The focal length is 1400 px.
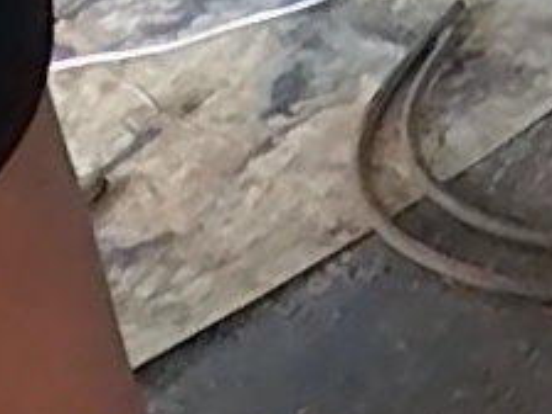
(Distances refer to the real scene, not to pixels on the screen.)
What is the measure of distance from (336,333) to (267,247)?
0.11 m

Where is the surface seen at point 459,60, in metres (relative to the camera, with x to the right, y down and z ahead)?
(0.151, -0.121, 1.142)

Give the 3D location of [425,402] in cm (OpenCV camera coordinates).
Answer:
(8.6, 11.3, 80.6)

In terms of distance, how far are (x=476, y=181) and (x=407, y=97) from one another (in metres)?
0.13

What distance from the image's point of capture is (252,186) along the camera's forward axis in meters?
1.01

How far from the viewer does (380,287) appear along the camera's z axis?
901 mm

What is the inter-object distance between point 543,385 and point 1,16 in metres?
0.58

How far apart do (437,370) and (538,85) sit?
0.35 m

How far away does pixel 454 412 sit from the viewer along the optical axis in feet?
2.60

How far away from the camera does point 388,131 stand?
1.05 metres

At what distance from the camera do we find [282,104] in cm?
110.2

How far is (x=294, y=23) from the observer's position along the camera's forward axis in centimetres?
120.1

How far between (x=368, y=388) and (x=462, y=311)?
0.08m

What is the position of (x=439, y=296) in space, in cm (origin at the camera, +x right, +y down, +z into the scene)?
(10.4, 5.7, 88.2)

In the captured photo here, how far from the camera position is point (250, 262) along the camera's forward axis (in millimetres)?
940

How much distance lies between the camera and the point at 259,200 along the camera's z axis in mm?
997

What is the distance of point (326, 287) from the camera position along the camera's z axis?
35.51 inches
